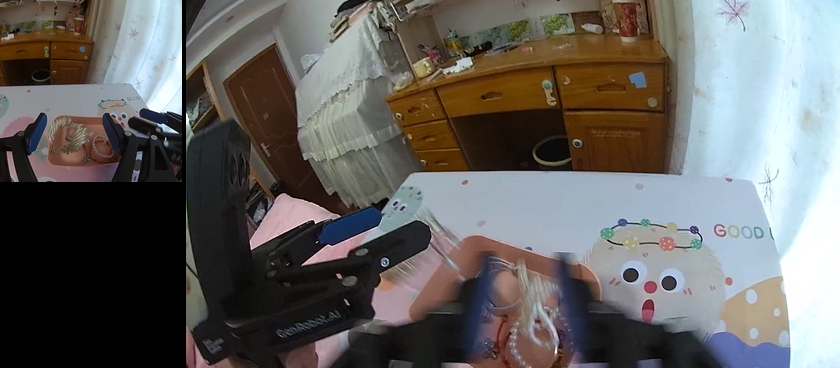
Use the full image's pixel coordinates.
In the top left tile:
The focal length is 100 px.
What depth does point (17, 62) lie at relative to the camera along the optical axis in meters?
0.863

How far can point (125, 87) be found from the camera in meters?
0.471

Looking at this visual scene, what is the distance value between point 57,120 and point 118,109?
0.230 meters

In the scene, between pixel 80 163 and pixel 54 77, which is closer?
pixel 80 163

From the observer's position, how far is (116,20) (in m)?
0.421

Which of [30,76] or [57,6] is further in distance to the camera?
[30,76]

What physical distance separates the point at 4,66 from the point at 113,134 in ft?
3.398

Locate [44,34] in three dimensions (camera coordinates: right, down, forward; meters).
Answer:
(-0.380, -0.487, 0.658)

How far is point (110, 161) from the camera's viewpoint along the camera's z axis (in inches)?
8.04

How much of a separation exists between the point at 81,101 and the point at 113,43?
14.59 inches

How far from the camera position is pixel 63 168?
17.2 cm

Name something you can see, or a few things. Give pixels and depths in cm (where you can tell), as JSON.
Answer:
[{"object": "pearl bracelet", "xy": [101, 147]}, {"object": "gold hair comb", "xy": [80, 136], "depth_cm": 22.4}, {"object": "desk", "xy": [71, 101], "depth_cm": 32.6}, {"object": "pink tray", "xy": [77, 163], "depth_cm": 18.8}, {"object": "small flower charm", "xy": [85, 158], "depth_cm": 19.7}]

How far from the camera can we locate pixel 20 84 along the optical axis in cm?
103.2

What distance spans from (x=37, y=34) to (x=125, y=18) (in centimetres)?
72.4

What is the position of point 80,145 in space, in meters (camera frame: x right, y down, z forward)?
(-0.019, 0.133, 0.210)

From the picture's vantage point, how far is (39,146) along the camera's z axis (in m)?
0.192

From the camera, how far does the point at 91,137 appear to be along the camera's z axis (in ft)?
0.826

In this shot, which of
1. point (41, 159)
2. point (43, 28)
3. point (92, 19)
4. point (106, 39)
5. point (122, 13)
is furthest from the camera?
point (43, 28)
